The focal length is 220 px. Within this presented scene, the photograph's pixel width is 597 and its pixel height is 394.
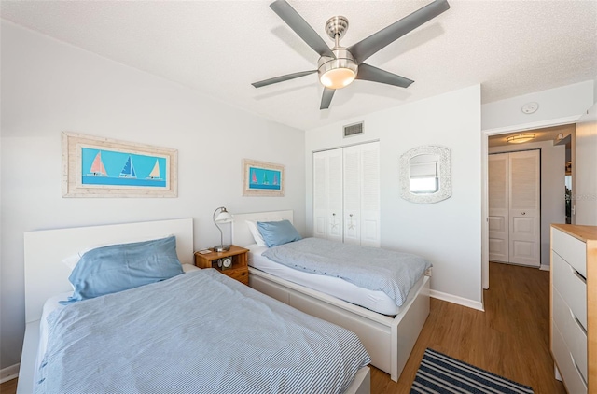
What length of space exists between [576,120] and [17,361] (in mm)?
5592

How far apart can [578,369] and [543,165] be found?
162 inches

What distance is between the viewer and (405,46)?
1836 millimetres

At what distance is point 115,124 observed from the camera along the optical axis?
2.05 m

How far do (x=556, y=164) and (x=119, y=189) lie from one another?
6320mm

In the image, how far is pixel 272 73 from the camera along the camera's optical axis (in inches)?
87.0

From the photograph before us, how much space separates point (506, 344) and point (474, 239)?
1045 millimetres

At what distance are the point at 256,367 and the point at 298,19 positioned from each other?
5.56ft

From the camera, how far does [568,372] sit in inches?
53.0

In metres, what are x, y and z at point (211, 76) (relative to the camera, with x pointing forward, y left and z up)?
(2.29, 0.91, 1.26)

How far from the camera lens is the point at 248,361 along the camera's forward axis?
95 cm

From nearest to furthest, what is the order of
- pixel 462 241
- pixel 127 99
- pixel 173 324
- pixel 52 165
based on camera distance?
pixel 173 324
pixel 52 165
pixel 127 99
pixel 462 241

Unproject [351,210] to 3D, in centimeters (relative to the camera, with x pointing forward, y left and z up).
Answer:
(365, -87, -22)

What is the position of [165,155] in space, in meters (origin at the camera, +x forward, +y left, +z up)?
(2.36, 1.42, 0.44)

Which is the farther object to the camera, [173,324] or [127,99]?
[127,99]

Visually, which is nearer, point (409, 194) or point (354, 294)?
point (354, 294)

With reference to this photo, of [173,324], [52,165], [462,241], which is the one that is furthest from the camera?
[462,241]

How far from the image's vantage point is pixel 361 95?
9.12 feet

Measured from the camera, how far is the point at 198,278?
1.83 metres

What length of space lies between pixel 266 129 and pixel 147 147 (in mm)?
1693

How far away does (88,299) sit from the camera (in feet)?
4.94

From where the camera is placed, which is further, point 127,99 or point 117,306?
point 127,99

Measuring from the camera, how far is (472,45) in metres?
1.83
